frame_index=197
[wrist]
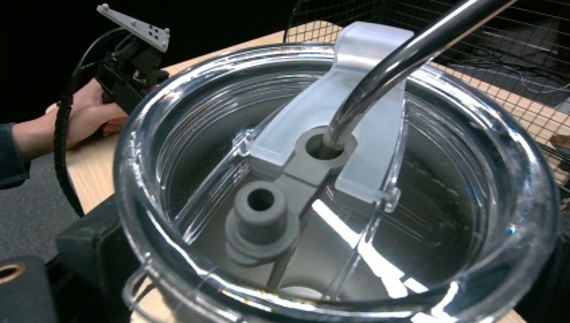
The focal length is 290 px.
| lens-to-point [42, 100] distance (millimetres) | 1098 |
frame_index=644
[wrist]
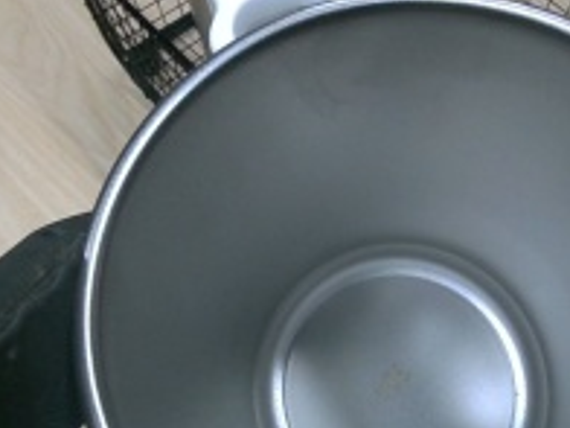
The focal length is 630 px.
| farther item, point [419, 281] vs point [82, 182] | point [82, 182] |
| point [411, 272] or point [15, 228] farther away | point [15, 228] |
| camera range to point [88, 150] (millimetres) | 379 |
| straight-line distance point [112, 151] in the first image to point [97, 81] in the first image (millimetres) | 87 |
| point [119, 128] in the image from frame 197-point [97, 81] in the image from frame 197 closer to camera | point [97, 81] in the image from frame 197 |
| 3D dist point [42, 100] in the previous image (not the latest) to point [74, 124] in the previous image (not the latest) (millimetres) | 1027 |
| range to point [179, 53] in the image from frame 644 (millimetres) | 277 |
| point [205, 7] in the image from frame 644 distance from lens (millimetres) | 282 |
